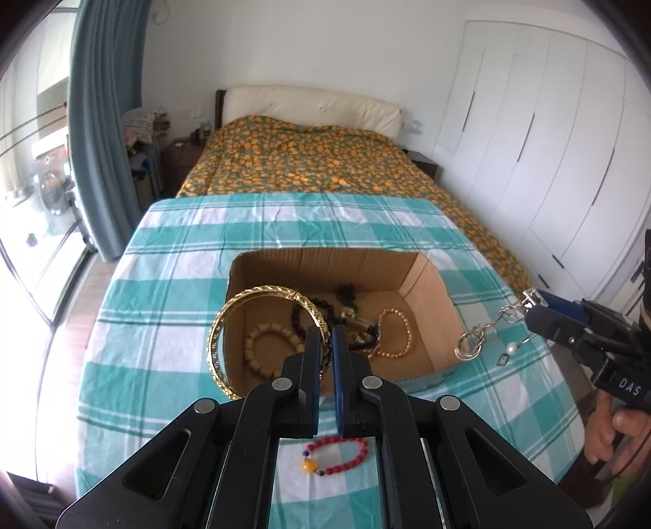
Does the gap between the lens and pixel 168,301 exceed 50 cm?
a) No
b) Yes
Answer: a
